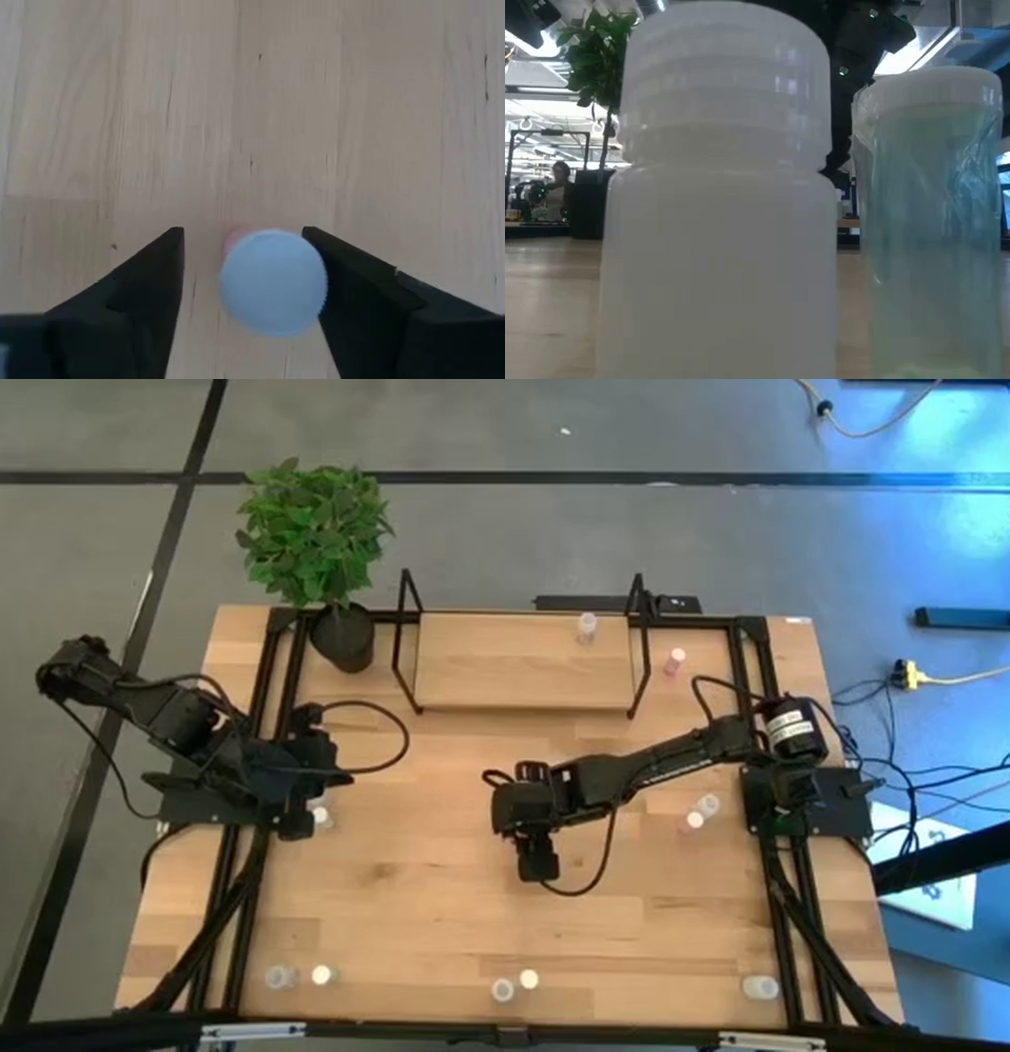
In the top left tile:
side-to-side offset of the white cap @ <272, 281> from fingertips
[cm] Answer: right: 0.4 centimeters
